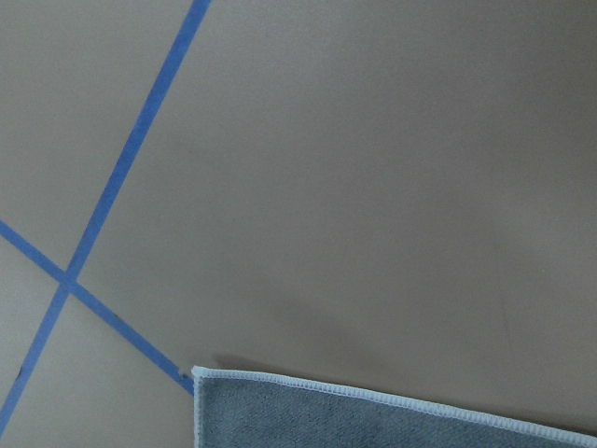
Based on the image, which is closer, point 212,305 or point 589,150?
point 589,150

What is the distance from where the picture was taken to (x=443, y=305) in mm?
231

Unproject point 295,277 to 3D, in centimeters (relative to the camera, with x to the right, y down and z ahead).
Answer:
(-0.2, 3.3, 25.3)

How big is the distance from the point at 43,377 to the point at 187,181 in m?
0.198

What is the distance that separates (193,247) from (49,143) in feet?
0.413

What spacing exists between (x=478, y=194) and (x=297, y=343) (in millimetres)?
133

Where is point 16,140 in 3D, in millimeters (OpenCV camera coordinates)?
(-197, -57, 299)

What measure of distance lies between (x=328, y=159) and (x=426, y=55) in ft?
0.235

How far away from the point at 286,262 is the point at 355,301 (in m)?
0.046

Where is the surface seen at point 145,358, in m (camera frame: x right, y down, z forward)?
(-0.104, 0.093, 0.293)

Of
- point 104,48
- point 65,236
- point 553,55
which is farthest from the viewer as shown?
point 65,236

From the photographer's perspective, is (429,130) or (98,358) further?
(98,358)

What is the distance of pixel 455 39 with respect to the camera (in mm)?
211

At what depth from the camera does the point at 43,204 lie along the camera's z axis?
0.985 ft

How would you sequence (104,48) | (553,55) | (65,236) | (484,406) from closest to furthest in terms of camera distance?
(553,55) < (484,406) < (104,48) < (65,236)

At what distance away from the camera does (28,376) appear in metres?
0.328

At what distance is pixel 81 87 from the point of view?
277 mm

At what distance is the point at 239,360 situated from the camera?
0.890 feet

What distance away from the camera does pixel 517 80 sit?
0.206m

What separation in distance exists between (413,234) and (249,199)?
0.315 feet

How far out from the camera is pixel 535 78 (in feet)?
0.669

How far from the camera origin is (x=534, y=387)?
224 millimetres
